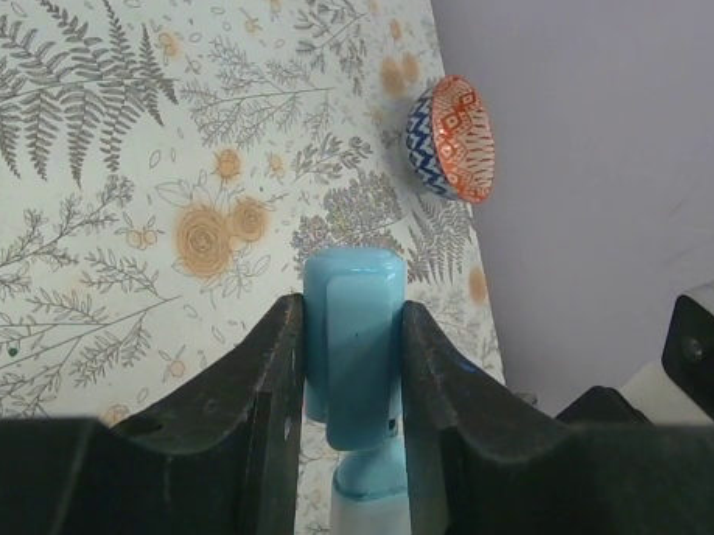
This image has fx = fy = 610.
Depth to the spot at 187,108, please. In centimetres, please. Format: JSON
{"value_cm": 37.1}
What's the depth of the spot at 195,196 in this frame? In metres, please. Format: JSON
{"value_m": 0.369}
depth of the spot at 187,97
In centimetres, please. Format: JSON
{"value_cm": 37.2}
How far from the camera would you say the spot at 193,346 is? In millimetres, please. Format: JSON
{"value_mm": 358}
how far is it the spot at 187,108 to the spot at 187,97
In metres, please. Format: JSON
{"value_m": 0.007}
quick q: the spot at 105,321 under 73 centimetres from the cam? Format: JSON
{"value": true}
